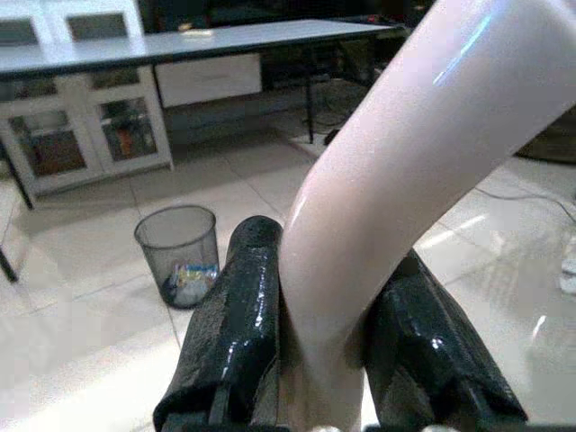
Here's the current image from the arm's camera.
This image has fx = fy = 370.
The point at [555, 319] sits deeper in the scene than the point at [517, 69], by 88.3cm.
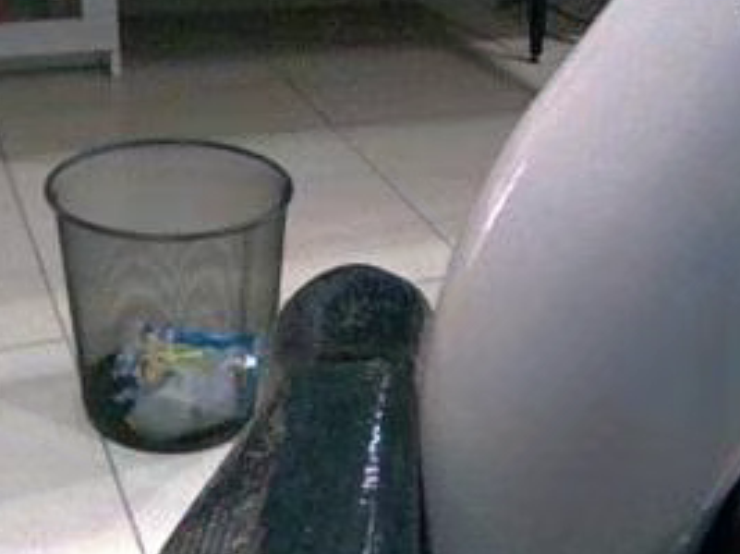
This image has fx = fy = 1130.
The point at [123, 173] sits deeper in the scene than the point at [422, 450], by 103.9cm.
